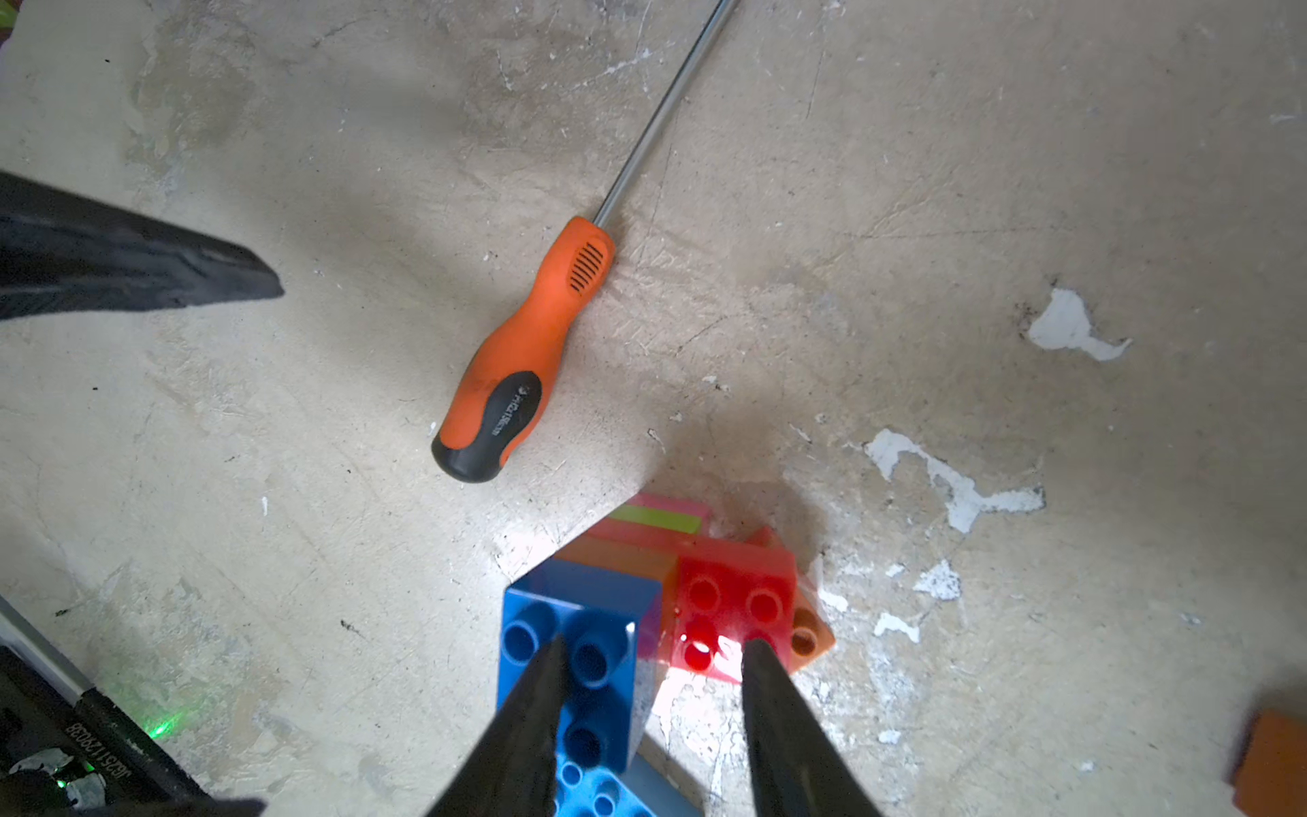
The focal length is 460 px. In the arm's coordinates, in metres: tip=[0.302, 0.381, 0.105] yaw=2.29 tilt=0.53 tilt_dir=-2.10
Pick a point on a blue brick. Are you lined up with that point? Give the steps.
Blue brick: pixel (596, 605)
Where the gripper would land: (656, 660)
Gap right in the image ≈ -0.012 m
Gap up in the image ≈ 0.012 m
Image right, in the arm's axes = (cos(yaw), sin(yaw)) = (cos(2.29), sin(2.29)) = (-0.659, 0.752)
Image up, in the arm's axes = (-sin(yaw), cos(yaw)) = (-0.752, -0.659)
Move = gap right × image right + gap up × image up = -0.012 × (-0.659, 0.752) + 0.012 × (-0.752, -0.659) = (-0.001, -0.017) m
Goal = tip + move = (0.302, 0.381) + (-0.001, -0.017) = (0.301, 0.364) m
Length of the move = √((-0.001)² + (-0.017)²) = 0.017 m
Lined up (within 0.02 m)? 0.017 < 0.02, so yes
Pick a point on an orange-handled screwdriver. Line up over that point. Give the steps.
Orange-handled screwdriver: pixel (506, 387)
Where the gripper would land: (656, 660)
Gap right in the image ≈ -0.068 m
Gap up in the image ≈ 0.060 m
Image right, in the arm's axes = (cos(yaw), sin(yaw)) = (cos(2.29), sin(2.29)) = (-0.659, 0.752)
Image up, in the arm's axes = (-sin(yaw), cos(yaw)) = (-0.752, -0.659)
Move = gap right × image right + gap up × image up = -0.068 × (-0.659, 0.752) + 0.060 × (-0.752, -0.659) = (0.000, -0.091) m
Goal = tip + move = (0.302, 0.381) + (0.000, -0.091) = (0.302, 0.290) m
Length of the move = √(0.000² + (-0.091)²) = 0.091 m
Lined up before moving (within 0.02 m)? 0.091 ≥ 0.02, so no
